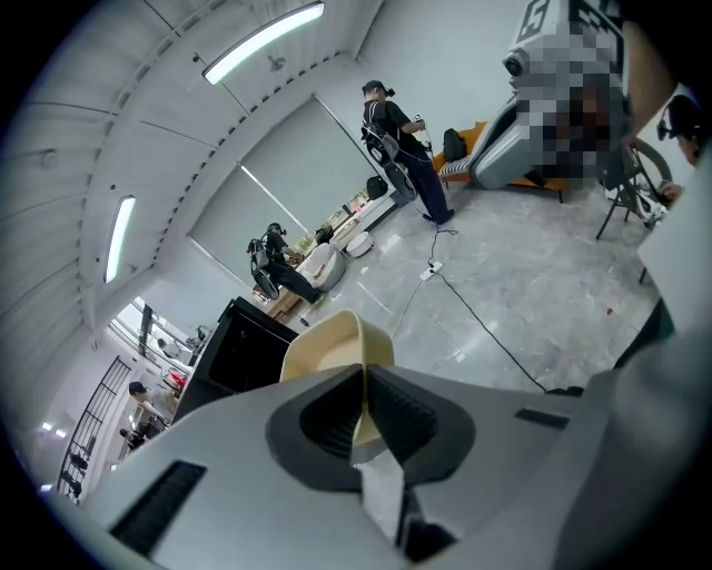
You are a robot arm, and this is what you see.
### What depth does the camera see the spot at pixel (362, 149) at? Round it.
around 262 centimetres

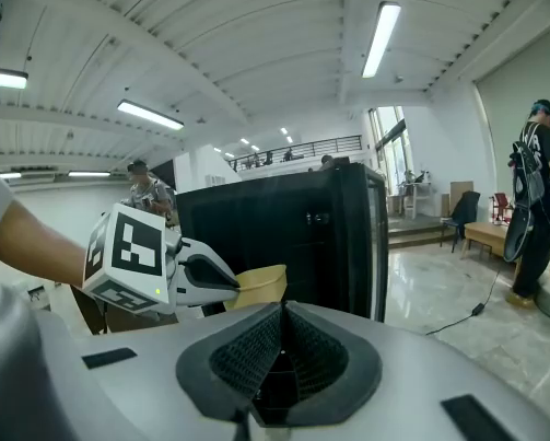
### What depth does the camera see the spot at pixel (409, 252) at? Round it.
around 209 centimetres

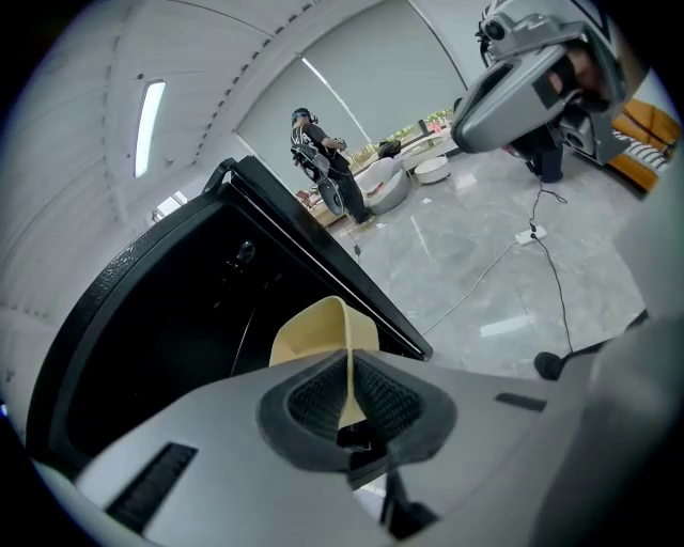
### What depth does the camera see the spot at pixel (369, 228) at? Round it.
around 204 centimetres

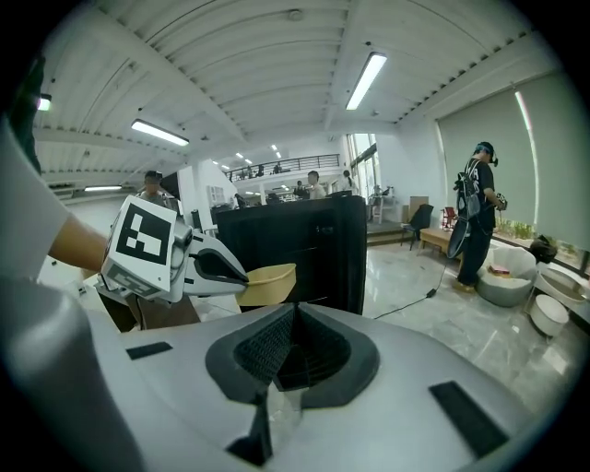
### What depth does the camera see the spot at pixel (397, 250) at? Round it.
around 238 centimetres

